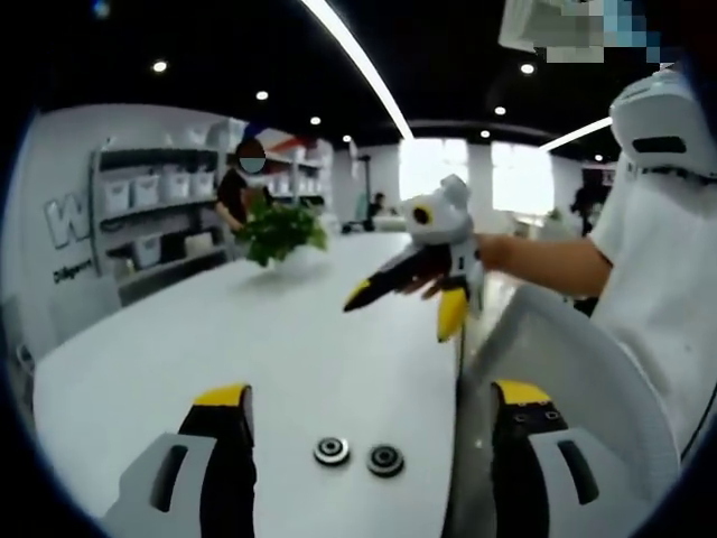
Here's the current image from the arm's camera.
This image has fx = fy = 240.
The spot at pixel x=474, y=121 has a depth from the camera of 3.67 m.
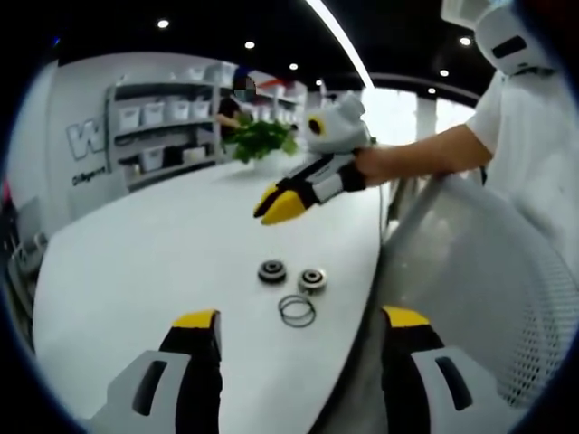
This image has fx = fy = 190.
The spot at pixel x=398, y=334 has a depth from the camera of 0.07 m.
